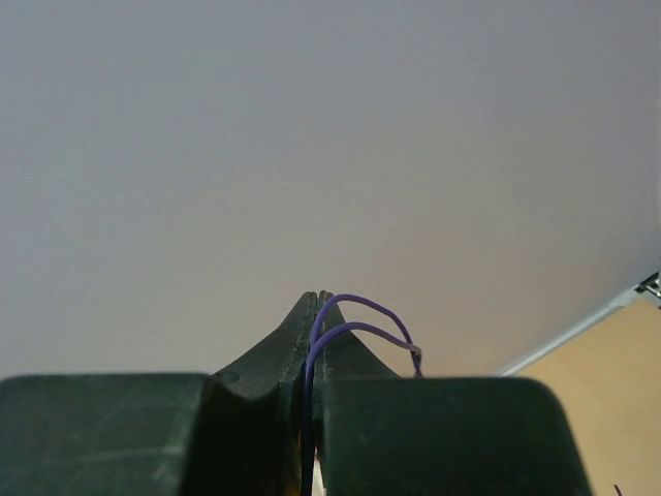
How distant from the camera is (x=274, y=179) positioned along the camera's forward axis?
24.3 cm

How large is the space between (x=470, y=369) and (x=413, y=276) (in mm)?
153

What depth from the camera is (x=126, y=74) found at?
0.637ft

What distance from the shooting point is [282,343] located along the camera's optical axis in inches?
3.79

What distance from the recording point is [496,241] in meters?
0.317

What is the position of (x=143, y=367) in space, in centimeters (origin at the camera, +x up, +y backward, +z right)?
(-8.5, -29.7, -13.9)

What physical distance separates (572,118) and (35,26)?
1.006 ft

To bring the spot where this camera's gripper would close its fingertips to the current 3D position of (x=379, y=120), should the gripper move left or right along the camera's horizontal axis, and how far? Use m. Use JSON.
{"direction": "right", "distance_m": 0.033}

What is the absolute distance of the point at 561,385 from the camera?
400 mm

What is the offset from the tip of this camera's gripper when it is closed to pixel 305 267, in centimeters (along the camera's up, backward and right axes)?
(0.8, -13.5, -1.4)

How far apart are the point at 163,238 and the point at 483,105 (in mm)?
212

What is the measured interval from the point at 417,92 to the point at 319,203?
0.088 metres

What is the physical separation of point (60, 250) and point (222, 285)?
0.316 feet

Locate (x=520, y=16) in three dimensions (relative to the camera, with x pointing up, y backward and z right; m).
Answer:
(0.131, -0.225, 0.105)

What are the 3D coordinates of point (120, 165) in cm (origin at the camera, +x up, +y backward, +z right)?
(4.5, -21.6, -11.3)

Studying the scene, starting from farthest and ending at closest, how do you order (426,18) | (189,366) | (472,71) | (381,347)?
(381,347) > (189,366) > (472,71) > (426,18)

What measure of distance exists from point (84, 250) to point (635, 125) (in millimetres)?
377

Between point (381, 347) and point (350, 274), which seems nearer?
point (350, 274)

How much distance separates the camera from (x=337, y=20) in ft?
0.670

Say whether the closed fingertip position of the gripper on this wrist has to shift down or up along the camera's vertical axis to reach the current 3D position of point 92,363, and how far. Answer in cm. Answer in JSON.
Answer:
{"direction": "down", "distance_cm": 6.0}

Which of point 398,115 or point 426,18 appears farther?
point 398,115

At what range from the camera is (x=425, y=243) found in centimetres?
30.0

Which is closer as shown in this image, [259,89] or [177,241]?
[259,89]

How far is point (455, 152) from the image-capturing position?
264mm

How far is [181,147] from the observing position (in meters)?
0.219

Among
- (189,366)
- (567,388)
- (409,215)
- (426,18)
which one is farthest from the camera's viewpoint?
(567,388)

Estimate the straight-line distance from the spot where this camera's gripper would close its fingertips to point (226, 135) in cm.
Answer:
12.1
